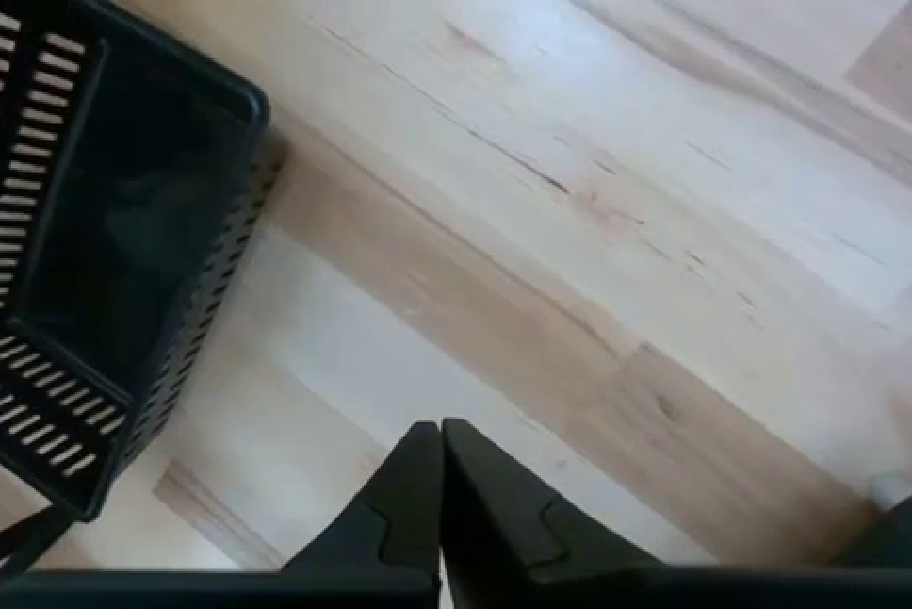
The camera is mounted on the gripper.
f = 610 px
Q: Measure how far the black basket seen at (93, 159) sits above or below the gripper's centerline in the wrist view. Give it in m. Round it. Tell me briefly.
A: It's 0.04 m up.
Q: Horizontal alignment with the black basket requires moving which way, left or right? Tell me briefly.
A: Going by the photo, left.
Q: How far must I push the gripper forward so the fingertips line up with the black basket, in m? Round it. Tell me briefly.
A: About 0.15 m, forward only.
